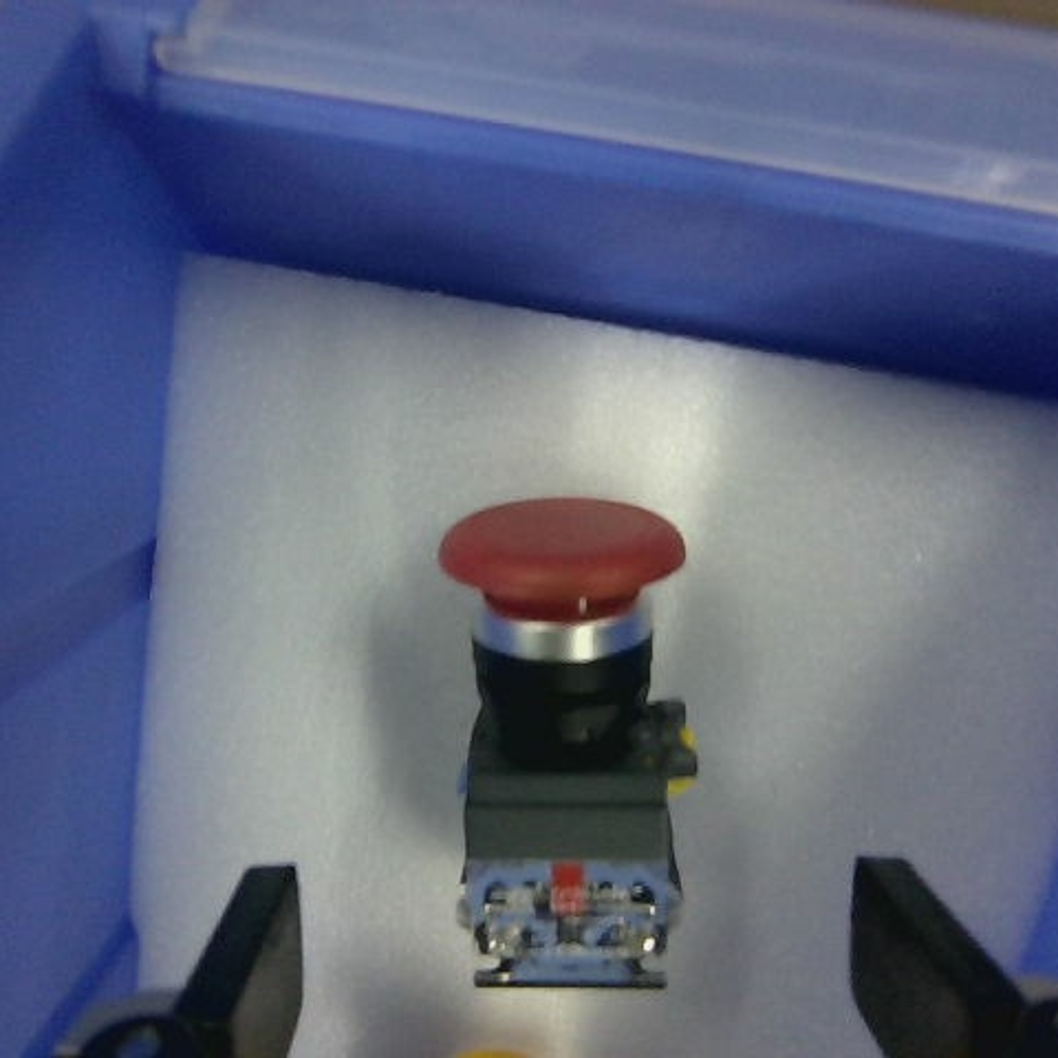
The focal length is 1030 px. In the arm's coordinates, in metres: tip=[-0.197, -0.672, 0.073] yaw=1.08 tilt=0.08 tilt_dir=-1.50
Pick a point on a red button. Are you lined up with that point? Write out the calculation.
Red button: pixel (563, 664)
Going straight down, the gripper lands at: (571, 892)
Offset right in the picture ~ -0.001 m
Offset up in the picture ~ 0.037 m
Picture right, in the arm's axes = (cos(yaw), sin(yaw)) = (cos(1.08), sin(1.08)) = (0.471, 0.882)
Picture up, in the arm's axes = (-sin(yaw), cos(yaw)) = (-0.882, 0.471)
Move = offset right * picture right + offset up * picture up = -0.001 * (0.471, 0.882) + 0.037 * (-0.882, 0.471) = (-0.033, 0.017) m
New position = tip + move = (-0.197, -0.672) + (-0.033, 0.017) = (-0.230, -0.655) m
Length of the move = sqrt((-0.033)**2 + 0.017**2) = 0.037 m
Lined up (within 0.02 m)? 0.037 >= 0.02, so no
